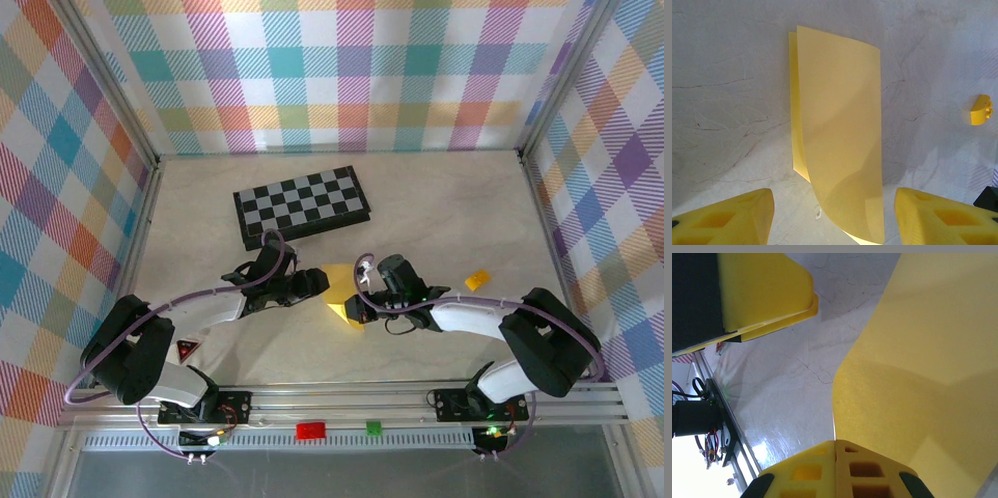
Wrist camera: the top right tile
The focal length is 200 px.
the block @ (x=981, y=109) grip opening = 0.04 m
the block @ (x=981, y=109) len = 0.06 m
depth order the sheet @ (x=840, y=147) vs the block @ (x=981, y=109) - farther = the block
